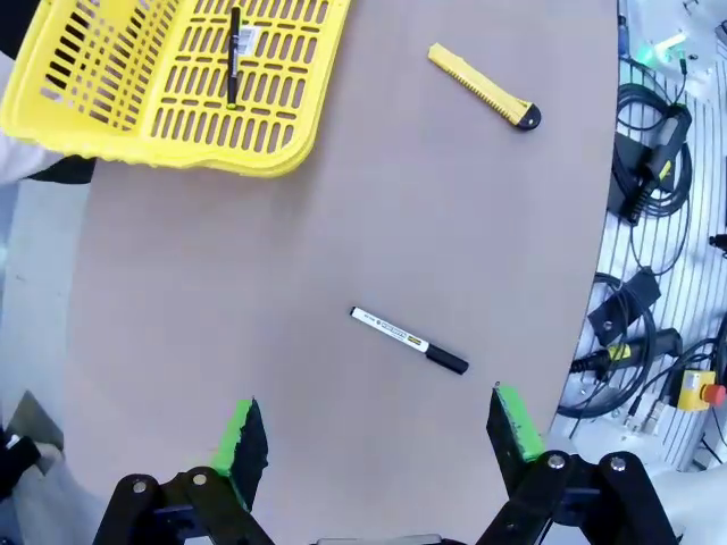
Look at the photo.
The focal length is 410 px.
[request] Please tell me the depth of the slim black pen at 235,51 as seen from the camera.
[reply] Around 15.0 in.
[request] So how far away from us is the yellow basket at 172,80 in this picture?
[reply] Around 15.5 in.
[request] what depth is the point at 609,56 at
[reply] Around 16.3 in.
[request] Distance from camera to the long yellow utility knife at 485,85: does it exceed 10 in? True or false?
[reply] True.
[request] Would you say the black-and-white marker at 409,342 sits under 30 in away from the camera? True or false?
[reply] True.
[request] The point at 210,87 and the red stop button at 693,392: which one is nearer to the camera?
[reply] The point at 210,87.
